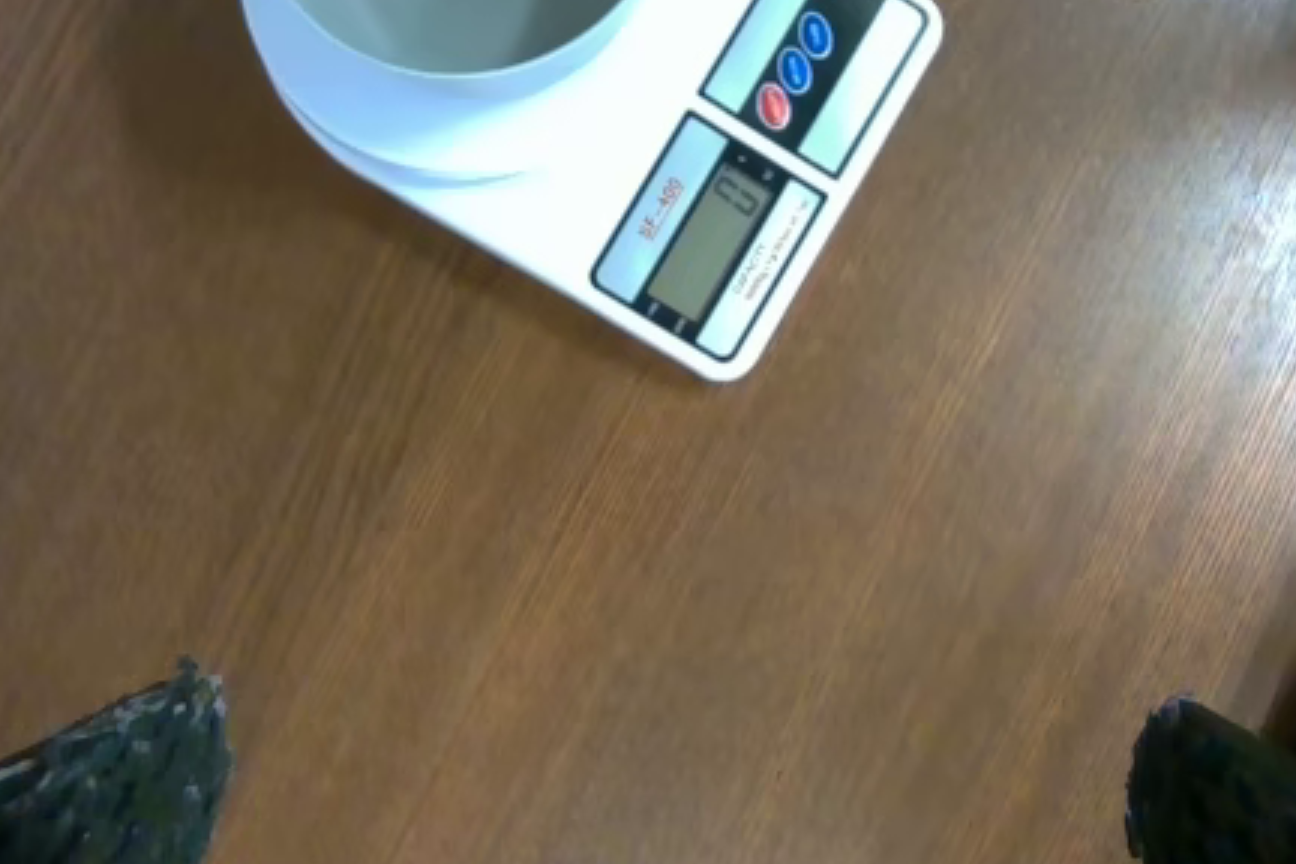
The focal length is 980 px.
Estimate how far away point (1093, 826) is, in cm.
33.1
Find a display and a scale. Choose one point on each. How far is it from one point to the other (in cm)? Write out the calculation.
Display: pixel (724, 220), depth ≈ 32.8 cm
Scale: pixel (649, 184), depth ≈ 32.5 cm
Gap in the image plane ≈ 2.8 cm
Depth gap = 32.8 − 32.5 = 0.3 cm
Distance = √(gap in the image plane² + depth gap²) = √(2.8² + 0.3²) = 2.8 cm
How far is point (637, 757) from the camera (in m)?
0.333
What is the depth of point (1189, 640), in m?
0.336
